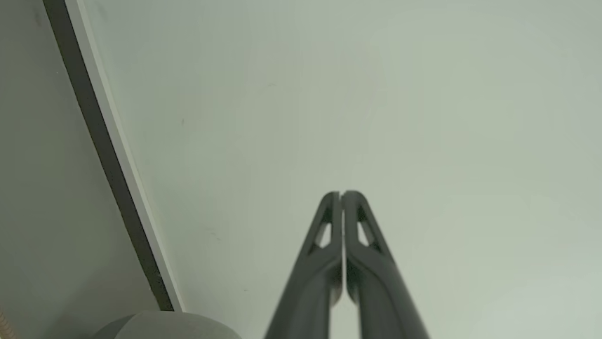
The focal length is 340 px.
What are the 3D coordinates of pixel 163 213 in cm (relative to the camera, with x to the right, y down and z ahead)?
(-31.2, 10.1, 81.1)

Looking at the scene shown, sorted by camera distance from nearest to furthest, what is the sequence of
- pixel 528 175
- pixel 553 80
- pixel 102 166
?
pixel 553 80
pixel 528 175
pixel 102 166

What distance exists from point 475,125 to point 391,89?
17.9 centimetres

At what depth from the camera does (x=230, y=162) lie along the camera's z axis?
0.723 metres

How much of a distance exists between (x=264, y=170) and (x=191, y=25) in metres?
0.298

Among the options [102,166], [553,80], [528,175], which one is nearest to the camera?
[553,80]

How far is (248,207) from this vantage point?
0.774 m

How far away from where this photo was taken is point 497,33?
0.538 meters

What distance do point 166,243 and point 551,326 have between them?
1.043m

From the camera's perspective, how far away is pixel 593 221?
67.6 centimetres

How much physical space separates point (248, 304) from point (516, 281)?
0.696m

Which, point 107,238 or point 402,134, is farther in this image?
point 107,238

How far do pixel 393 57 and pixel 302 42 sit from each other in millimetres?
158

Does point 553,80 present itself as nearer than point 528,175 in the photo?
Yes

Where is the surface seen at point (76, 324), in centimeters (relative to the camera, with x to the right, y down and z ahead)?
(-43.9, 30.5, 69.1)

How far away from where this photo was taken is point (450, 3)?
0.529 m

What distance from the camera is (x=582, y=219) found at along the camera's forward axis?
677 mm

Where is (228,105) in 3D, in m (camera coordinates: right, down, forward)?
(-0.135, -0.120, 0.662)

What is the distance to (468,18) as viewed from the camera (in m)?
0.535

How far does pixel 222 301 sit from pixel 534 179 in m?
0.824

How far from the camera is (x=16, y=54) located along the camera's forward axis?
56.8 cm

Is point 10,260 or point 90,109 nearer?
point 10,260

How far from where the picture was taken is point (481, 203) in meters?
0.695
